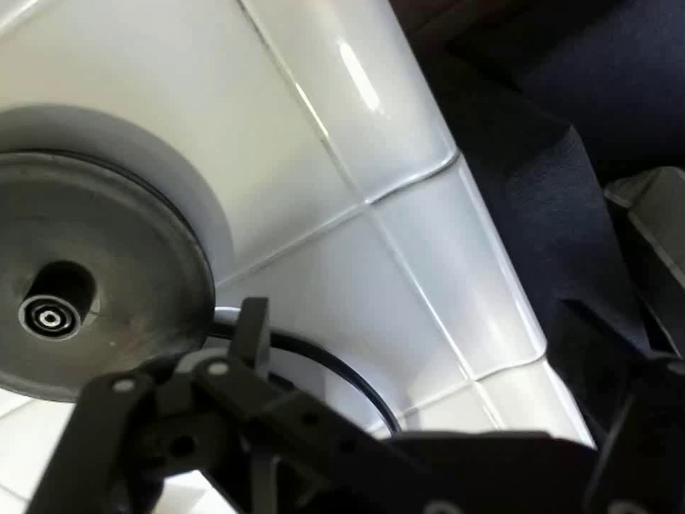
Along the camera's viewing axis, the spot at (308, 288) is 29.6 cm out.
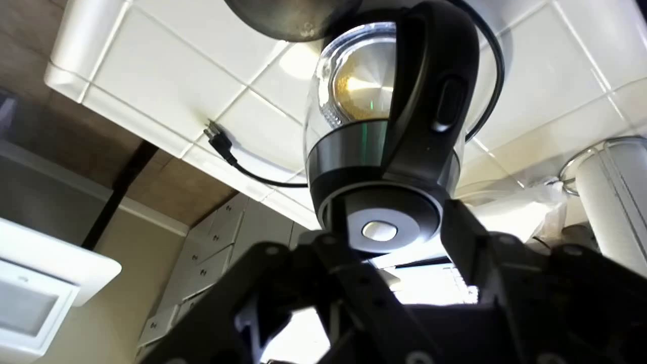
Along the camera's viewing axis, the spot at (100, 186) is 234.1 cm out.
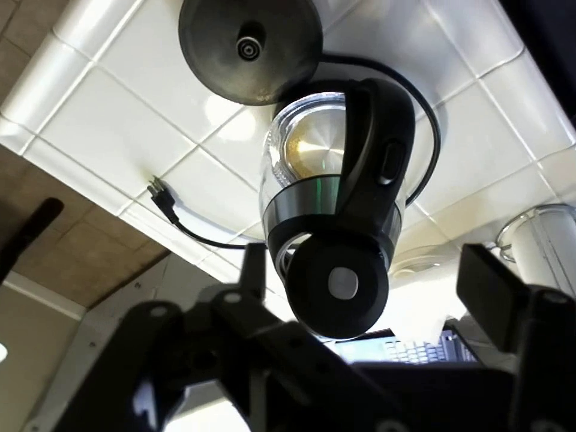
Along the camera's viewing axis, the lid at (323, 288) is 36.0 cm out.
